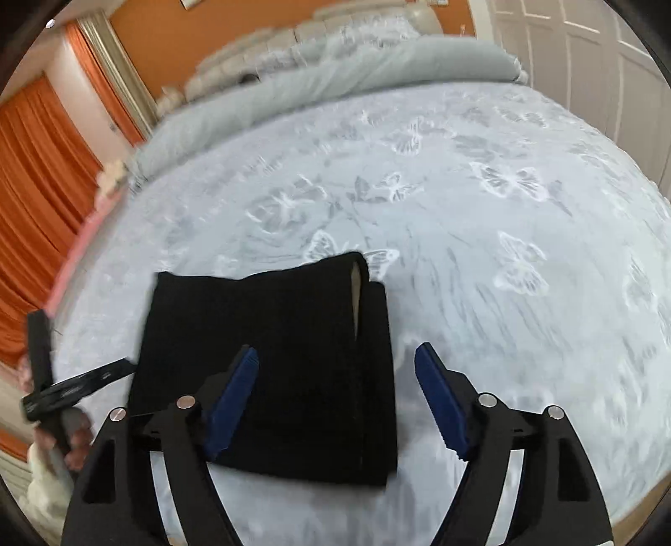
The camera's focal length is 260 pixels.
Who's closer to the camera, the point at (411, 136) or the point at (409, 207)? Reply in plain English. -> The point at (409, 207) is closest.
Where along the depth axis is the point at (323, 59), counting from the camera? Reply in plain English. -> About 89.2 cm.
what depth is the point at (484, 329) at
Reply in plain English. -> Maybe 19.8 cm.
